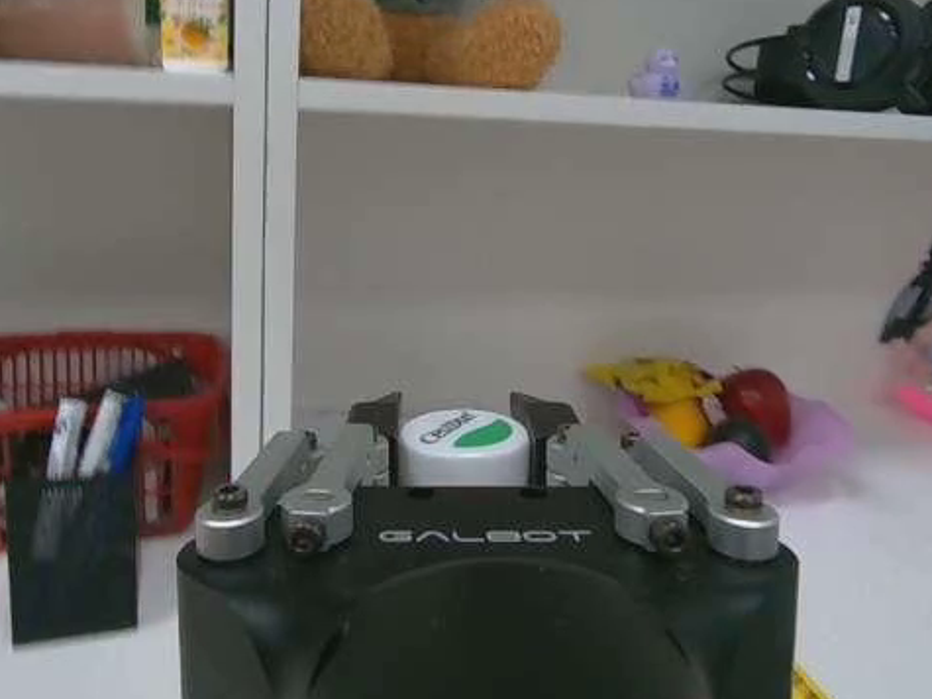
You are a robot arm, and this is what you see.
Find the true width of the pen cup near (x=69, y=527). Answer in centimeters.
7.2
